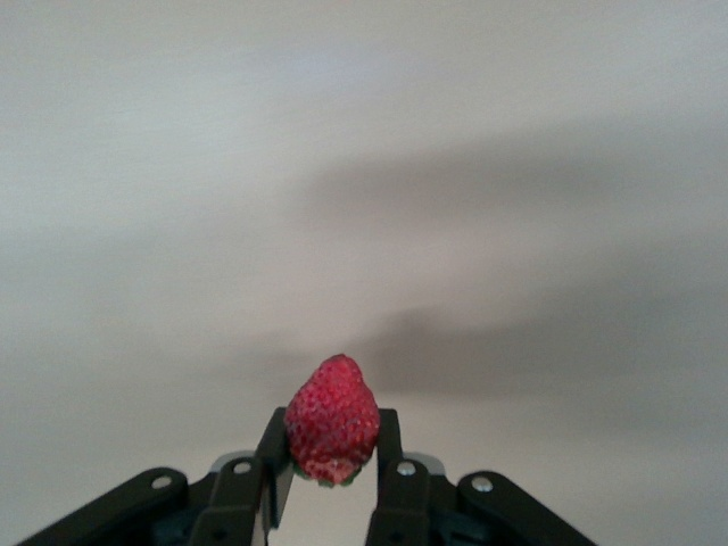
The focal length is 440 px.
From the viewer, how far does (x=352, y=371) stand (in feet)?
0.47

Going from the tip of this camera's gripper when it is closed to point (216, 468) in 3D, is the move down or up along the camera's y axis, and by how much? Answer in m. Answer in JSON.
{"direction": "down", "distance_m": 0.034}

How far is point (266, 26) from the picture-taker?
0.17m

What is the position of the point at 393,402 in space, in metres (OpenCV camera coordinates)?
(0.013, 0.062, 0.214)

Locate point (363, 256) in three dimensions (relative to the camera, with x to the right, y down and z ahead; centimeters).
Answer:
(-0.2, -0.8, 19.6)

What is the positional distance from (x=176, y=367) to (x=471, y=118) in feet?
0.59

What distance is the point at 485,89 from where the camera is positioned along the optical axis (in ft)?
0.57

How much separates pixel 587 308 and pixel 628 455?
0.08 metres

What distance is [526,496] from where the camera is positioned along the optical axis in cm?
10.5

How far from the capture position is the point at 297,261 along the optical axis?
0.20 metres

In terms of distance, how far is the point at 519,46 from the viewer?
6.68 inches

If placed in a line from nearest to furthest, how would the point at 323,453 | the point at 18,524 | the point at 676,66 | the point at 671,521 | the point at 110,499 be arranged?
the point at 110,499 < the point at 323,453 < the point at 676,66 < the point at 671,521 < the point at 18,524

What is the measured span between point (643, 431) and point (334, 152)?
0.640 feet

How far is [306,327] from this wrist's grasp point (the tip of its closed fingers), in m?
0.06

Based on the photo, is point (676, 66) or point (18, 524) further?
point (18, 524)

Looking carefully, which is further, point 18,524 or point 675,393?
point 18,524

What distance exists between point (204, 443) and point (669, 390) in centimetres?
23.0

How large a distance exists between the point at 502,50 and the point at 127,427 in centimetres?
25.1

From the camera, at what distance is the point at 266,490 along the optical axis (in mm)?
120

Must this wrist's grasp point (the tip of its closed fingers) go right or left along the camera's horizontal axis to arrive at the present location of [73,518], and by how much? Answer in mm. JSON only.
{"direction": "left", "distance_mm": 56}

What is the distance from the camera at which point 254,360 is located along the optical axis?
0.21 m

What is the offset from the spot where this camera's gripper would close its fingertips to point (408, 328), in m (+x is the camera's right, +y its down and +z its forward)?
(0.030, -0.035, 0.040)

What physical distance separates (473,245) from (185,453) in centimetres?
18.2

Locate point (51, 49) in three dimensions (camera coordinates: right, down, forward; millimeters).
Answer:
(-131, -94, 182)

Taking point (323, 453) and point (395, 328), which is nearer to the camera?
point (323, 453)

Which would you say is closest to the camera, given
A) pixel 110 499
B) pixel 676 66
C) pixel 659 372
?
pixel 110 499

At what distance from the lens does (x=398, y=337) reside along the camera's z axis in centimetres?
20.5
